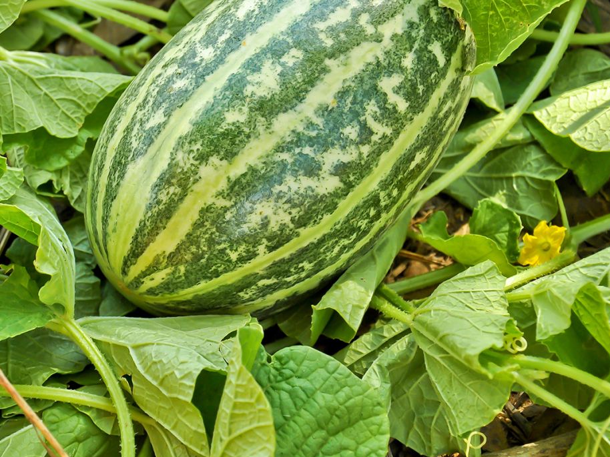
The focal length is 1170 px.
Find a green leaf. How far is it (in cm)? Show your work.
Location: (167, 365)
Opposite edges: (131, 318), (208, 452)
Size in pixels = √((208 - 131)² + (452 - 318)²) = 155 px
Actual size ≈ 7.6 cm
Depth = focal length · actual size / size in pixels = 1170 · 7.6 / 155 = 57.4 cm
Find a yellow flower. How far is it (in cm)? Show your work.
Location: (541, 244)
Opposite edges: (520, 263), (560, 227)
Size in pixels = √((560 - 520)² + (263 - 227)²) = 54 px
Actual size ≈ 3.0 cm
Depth = focal length · actual size / size in pixels = 1170 · 3.0 / 54 = 65.0 cm
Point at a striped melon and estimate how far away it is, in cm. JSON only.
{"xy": [280, 129], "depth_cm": 57.7}
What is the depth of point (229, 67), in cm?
58.6
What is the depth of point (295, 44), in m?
0.582
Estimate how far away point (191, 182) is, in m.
0.585
